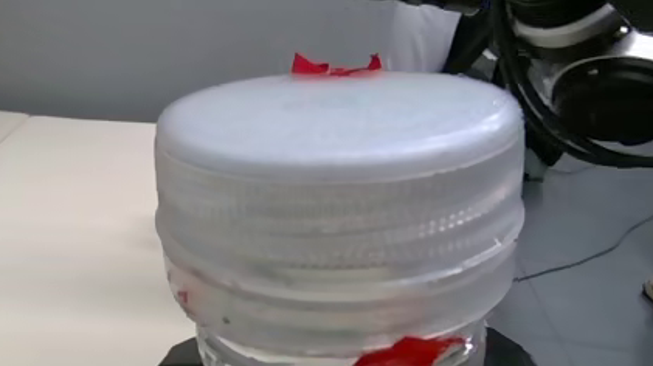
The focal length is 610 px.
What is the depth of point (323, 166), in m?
0.052
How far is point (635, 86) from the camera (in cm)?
28.0
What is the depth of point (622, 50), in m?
0.275
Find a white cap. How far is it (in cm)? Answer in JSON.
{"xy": [320, 196], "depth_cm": 5.2}
